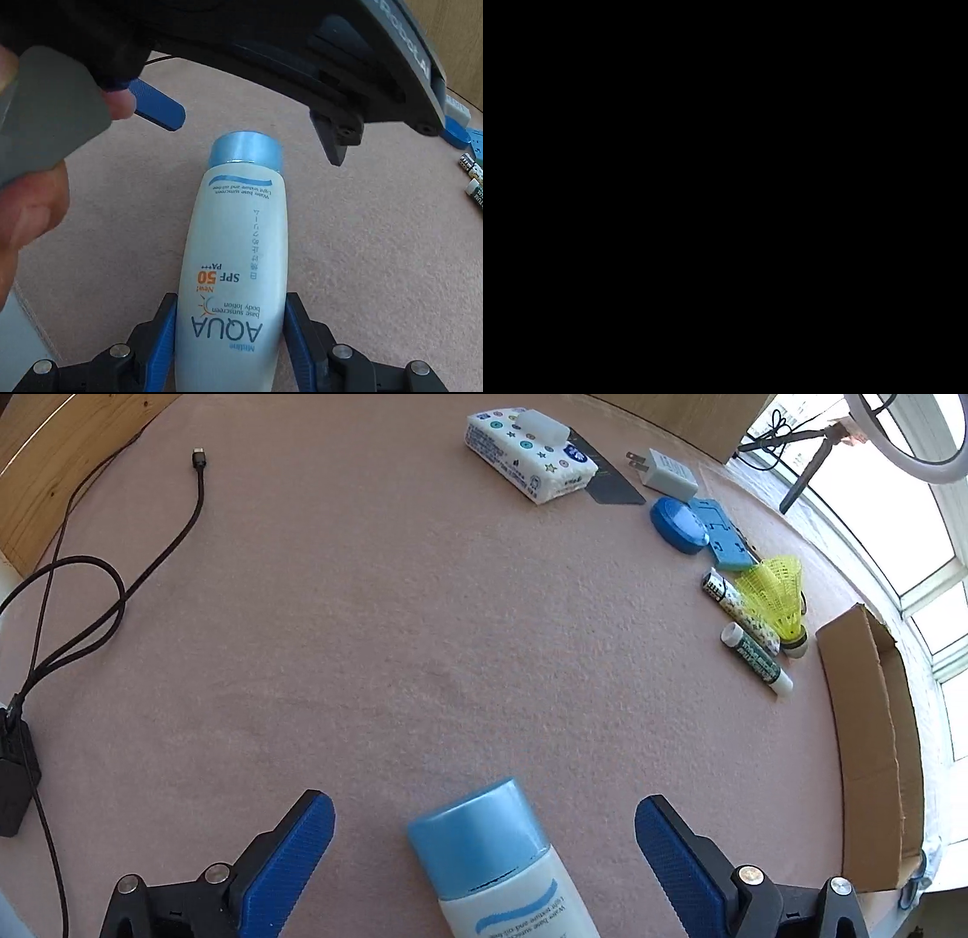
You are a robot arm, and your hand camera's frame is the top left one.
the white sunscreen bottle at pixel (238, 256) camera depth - 10.8 cm
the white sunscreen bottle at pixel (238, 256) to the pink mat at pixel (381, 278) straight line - 8.7 cm
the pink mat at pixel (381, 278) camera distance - 13.2 cm
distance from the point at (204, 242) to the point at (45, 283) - 10.6 cm
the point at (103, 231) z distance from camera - 14.8 cm
